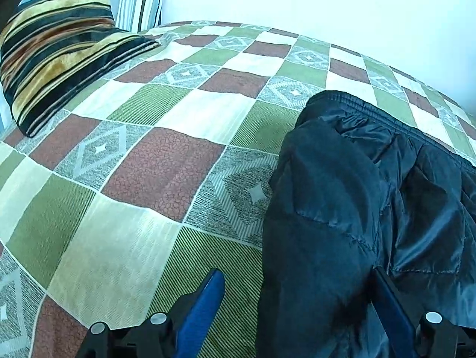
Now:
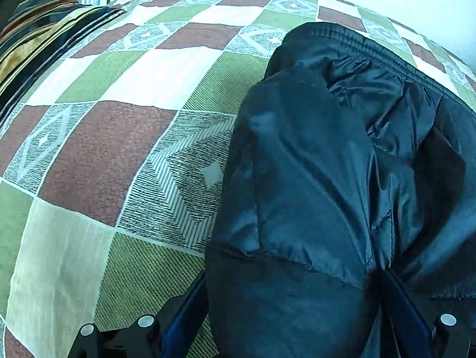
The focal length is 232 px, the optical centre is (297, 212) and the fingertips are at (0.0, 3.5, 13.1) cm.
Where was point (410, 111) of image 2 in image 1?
[396, 153]
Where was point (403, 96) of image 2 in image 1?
[392, 143]
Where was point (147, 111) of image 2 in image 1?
[201, 142]
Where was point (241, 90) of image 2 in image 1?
[273, 134]
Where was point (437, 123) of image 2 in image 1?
[417, 162]
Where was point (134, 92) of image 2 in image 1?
[186, 125]
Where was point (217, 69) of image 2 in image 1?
[253, 115]
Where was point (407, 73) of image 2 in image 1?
[395, 127]
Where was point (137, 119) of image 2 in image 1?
[193, 147]
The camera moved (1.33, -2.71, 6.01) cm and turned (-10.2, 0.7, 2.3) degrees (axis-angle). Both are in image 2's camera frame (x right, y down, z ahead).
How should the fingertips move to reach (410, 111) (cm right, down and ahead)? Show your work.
In image 1: (396, 153)
Lens distortion: too large to triangulate
Depth ≈ 13.6 cm
Right of the camera ≈ 7.8 cm
Down from the camera ≈ -7.0 cm
From the fingertips = (right, down, depth) - fingertips = (7.8, -7.0, 13.6) - (0.0, 3.5, 13.1) = (7.8, -10.5, 0.5) cm
Between the fingers? no
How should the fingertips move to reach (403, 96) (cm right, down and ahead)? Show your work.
In image 1: (392, 143)
Lens distortion: too large to triangulate
Depth ≈ 13.8 cm
Right of the camera ≈ 7.6 cm
Down from the camera ≈ -8.3 cm
From the fingertips = (right, down, depth) - fingertips = (7.6, -8.3, 13.8) - (0.0, 3.5, 13.1) = (7.6, -11.8, 0.7) cm
Between the fingers? no
